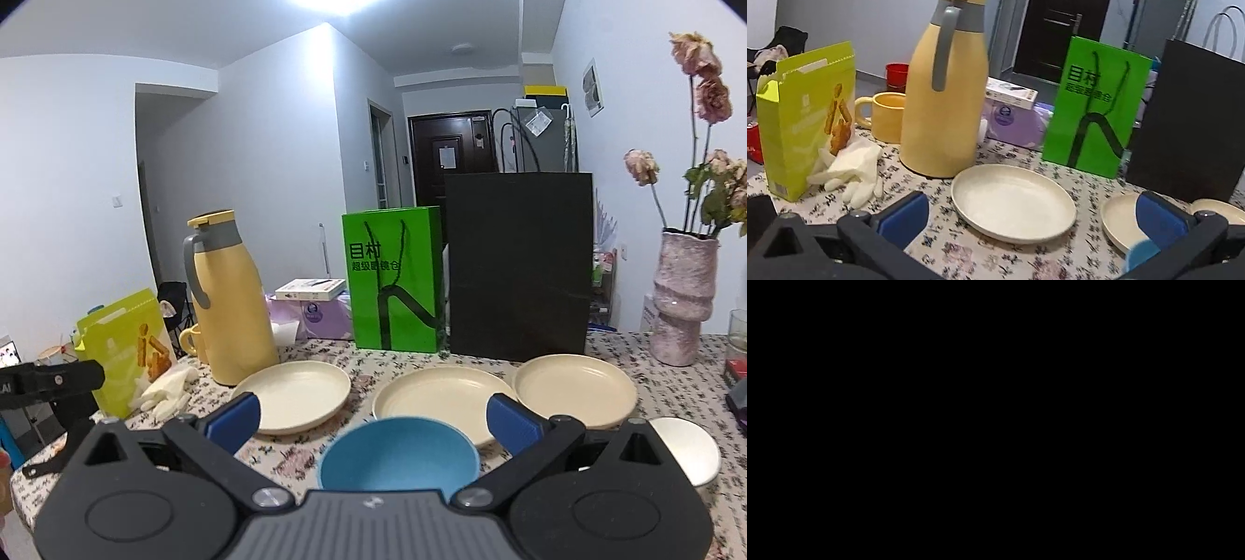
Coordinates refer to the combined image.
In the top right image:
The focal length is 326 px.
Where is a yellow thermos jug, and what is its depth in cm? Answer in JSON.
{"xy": [944, 90], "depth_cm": 50.8}
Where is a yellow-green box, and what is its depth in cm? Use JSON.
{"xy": [803, 116], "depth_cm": 38.5}
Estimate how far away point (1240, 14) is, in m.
1.88
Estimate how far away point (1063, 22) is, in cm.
506.2
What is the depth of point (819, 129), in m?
0.43
